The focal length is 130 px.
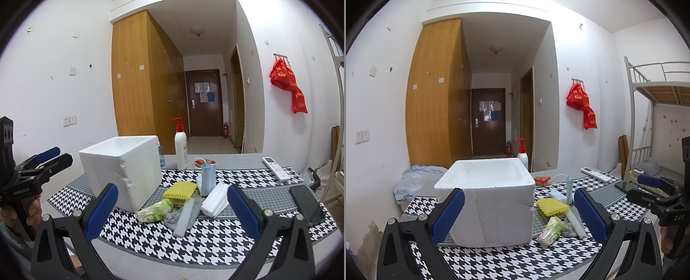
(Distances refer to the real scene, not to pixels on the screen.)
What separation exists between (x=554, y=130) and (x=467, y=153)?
1979 mm

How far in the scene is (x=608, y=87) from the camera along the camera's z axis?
1624 millimetres

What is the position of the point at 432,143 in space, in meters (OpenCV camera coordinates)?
(-0.980, -0.071, 1.268)

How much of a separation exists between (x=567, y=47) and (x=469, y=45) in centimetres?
180.2

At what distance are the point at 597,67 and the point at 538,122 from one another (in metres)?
1.38

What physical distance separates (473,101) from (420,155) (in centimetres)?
275.6

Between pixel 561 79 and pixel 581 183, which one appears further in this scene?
pixel 561 79

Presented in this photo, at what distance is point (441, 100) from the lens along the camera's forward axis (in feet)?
3.94

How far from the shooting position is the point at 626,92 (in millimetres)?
1740

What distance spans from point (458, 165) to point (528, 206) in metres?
0.21

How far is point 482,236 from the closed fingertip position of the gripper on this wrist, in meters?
0.19

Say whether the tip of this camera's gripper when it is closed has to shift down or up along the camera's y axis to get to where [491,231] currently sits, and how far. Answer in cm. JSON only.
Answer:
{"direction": "down", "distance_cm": 12.7}

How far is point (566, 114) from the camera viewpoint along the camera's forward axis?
4.918ft

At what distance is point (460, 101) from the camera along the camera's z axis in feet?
6.62

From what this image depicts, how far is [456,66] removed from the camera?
138.0 cm

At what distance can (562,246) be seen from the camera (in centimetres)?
22.9

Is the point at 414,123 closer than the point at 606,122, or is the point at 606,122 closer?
the point at 414,123

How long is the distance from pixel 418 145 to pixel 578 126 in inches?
78.54

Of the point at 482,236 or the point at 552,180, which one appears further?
the point at 552,180

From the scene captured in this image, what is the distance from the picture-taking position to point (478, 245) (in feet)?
0.74

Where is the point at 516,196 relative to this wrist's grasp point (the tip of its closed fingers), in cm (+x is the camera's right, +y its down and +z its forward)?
(-0.5, 4.4, 8.3)

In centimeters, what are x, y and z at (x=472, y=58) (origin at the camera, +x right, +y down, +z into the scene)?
(-108.2, -212.8, 240.7)

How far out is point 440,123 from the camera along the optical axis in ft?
4.11

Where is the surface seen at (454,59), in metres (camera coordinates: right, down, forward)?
(-0.807, -1.119, 1.231)

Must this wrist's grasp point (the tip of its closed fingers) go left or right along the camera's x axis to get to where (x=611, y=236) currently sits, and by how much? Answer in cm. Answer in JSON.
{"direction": "right", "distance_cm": 5.1}

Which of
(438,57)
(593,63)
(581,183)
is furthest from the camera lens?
(593,63)

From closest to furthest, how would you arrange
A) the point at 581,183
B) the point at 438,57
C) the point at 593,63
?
the point at 581,183, the point at 438,57, the point at 593,63
